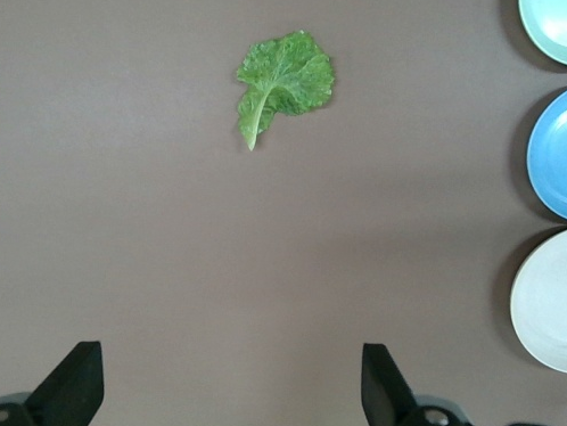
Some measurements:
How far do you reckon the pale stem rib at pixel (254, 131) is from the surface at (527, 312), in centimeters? 47.9 centimeters
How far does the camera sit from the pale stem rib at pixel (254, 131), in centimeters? 60.9 centimeters
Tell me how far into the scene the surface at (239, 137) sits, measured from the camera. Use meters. 0.626 meters
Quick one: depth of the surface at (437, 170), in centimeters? 63.9 centimeters
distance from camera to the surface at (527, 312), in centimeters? 66.7 centimeters
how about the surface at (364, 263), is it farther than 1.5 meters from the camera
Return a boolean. false
